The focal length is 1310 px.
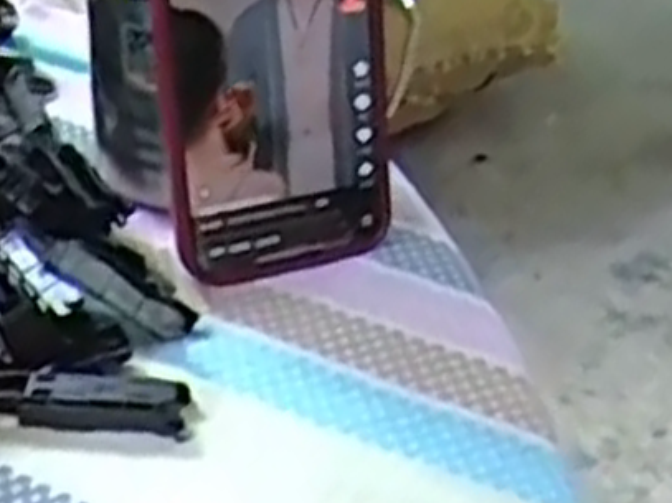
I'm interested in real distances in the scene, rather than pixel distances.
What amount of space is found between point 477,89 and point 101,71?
165.2 centimetres

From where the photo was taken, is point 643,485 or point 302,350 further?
point 643,485

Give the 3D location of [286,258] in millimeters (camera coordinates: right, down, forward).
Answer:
(-17, 2, 451)

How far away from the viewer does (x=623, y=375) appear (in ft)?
5.511

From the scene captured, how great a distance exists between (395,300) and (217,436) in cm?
8.6

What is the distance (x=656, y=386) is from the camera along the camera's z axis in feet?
5.466

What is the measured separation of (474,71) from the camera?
2003 millimetres

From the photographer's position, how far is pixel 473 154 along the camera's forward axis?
2.091m

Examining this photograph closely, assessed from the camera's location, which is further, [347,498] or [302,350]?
[302,350]

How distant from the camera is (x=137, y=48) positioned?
442mm

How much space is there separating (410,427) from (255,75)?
123 millimetres

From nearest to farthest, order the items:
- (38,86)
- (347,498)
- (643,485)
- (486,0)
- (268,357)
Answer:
(347,498) → (268,357) → (38,86) → (643,485) → (486,0)

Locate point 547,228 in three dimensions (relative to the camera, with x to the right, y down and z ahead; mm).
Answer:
(299, -34, 1905)

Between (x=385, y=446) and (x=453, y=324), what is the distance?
59 mm

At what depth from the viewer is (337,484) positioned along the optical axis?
1.223 ft

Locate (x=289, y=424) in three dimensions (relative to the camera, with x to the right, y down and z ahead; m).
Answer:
(-0.014, 0.051, 0.391)

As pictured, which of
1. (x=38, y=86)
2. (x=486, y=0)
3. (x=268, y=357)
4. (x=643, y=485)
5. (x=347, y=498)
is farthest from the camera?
(x=486, y=0)

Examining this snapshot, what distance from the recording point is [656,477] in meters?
1.520

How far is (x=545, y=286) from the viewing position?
5.977 feet

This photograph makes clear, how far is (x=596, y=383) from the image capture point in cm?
166.6

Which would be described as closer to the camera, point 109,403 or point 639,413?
point 109,403

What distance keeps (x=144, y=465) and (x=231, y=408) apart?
3.4cm

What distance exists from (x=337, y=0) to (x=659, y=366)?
135.2 cm
